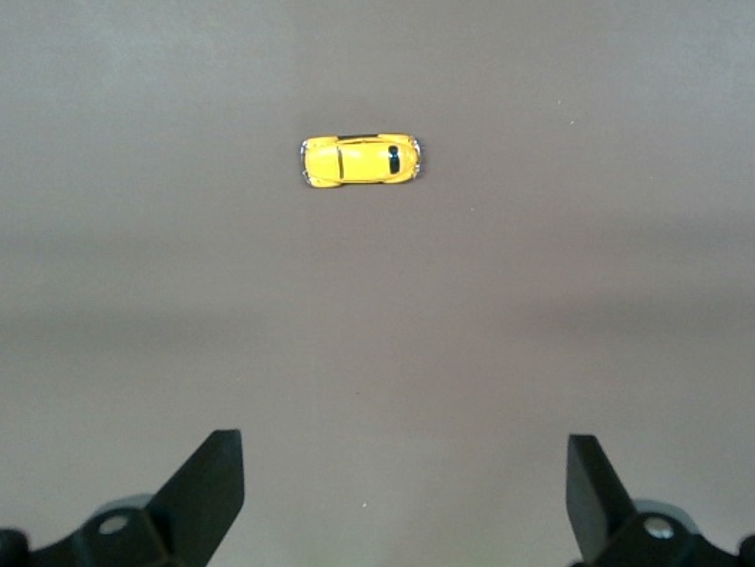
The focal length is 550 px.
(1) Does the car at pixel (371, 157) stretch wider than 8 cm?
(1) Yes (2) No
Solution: 2
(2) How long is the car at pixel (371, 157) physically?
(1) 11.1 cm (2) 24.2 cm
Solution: 1
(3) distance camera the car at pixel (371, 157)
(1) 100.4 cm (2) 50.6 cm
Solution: 2
